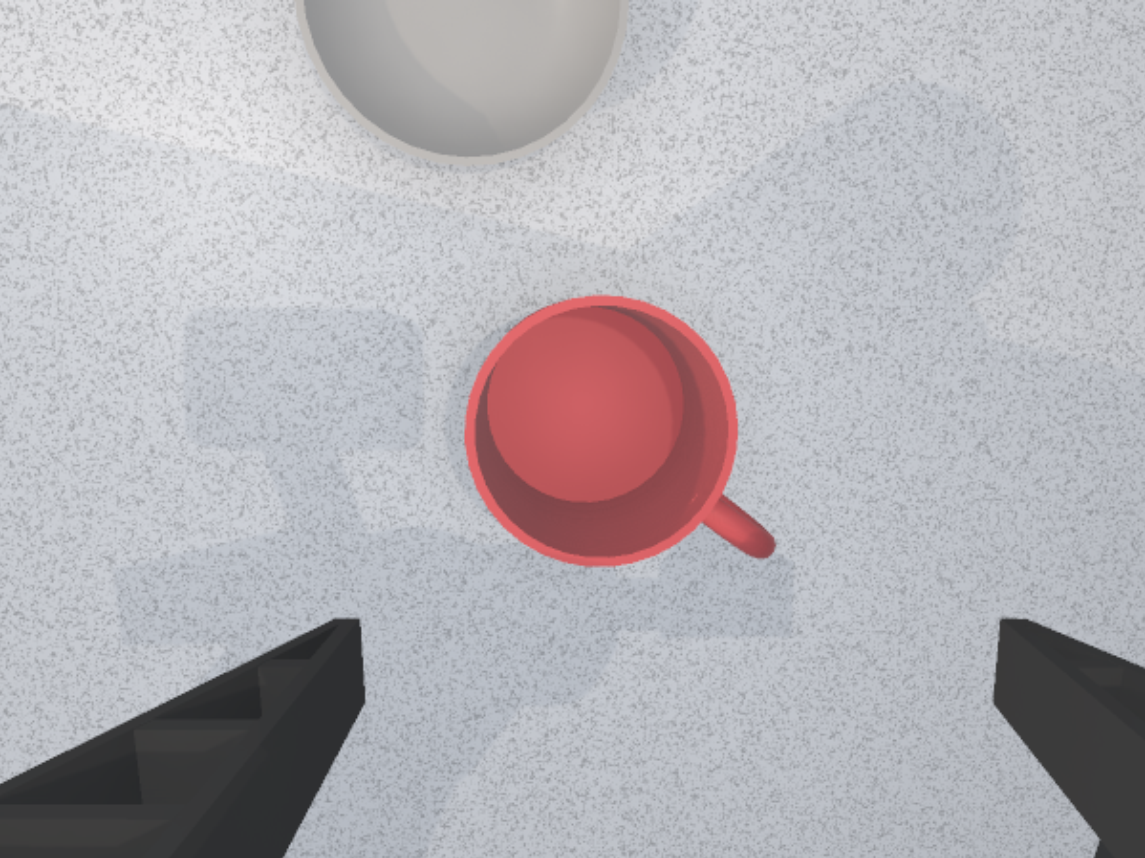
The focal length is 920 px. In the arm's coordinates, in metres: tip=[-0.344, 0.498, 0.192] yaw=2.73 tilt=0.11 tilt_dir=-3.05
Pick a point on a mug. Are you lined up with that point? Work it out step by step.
Mug: at (606, 434)
Spot straight below the gripper: (592, 457)
Offset right in the image ≈ 0.006 m
Offset up in the image ≈ 0.009 m
Image right, in the arm's axes = (cos(yaw), sin(yaw)) = (cos(2.73), sin(2.73)) = (-0.916, 0.400)
Image up, in the arm's axes = (-sin(yaw), cos(yaw)) = (-0.400, -0.916)
Move = offset right × image right + offset up × image up = 0.006 × (-0.916, 0.400) + 0.009 × (-0.400, -0.916) = (-0.009, -0.006) m
Target = tip + move = (-0.344, 0.498) + (-0.009, -0.006) = (-0.353, 0.492) m
Length of the move = √((-0.009)² + (-0.006)²) = 0.011 m
Lined up (within 0.02 m)? 0.011 < 0.02, so yes
